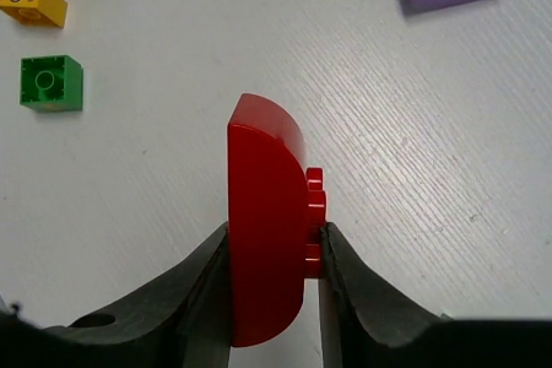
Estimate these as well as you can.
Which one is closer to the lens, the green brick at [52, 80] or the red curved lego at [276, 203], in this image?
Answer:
The red curved lego.
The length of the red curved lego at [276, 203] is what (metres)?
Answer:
Approx. 0.062 metres.
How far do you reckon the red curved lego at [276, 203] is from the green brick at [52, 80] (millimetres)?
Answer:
Approx. 260 millimetres.
